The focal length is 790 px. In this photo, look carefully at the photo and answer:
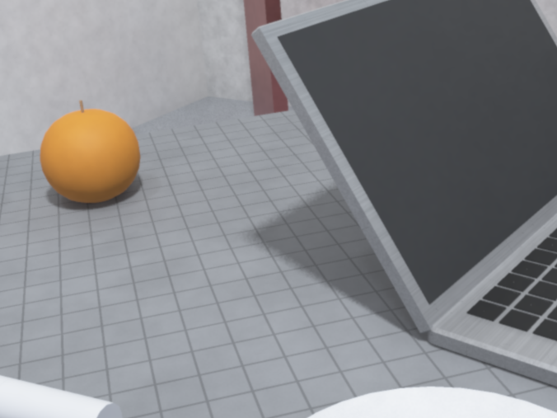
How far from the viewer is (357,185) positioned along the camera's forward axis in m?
0.440

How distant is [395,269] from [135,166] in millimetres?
298

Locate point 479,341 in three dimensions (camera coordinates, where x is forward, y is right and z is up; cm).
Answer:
(42.0, 10.6, -7.0)

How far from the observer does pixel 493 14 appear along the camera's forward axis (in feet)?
1.965

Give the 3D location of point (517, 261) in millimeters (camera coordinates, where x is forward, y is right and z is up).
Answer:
(497, 149, -33)

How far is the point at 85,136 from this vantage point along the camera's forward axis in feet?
2.068

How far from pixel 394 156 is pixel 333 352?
0.394ft

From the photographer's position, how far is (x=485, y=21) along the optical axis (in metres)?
0.589

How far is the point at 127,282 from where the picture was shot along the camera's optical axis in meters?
0.537

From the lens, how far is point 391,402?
369 mm

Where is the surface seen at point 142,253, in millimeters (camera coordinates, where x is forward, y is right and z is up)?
(576, -99, -32)

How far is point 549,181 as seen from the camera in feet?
1.852

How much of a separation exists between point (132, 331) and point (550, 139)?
332 mm

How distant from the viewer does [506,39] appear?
598 mm

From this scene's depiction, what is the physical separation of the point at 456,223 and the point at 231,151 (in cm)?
33.0

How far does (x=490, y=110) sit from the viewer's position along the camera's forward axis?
55.0cm

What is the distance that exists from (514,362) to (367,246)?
0.558 ft
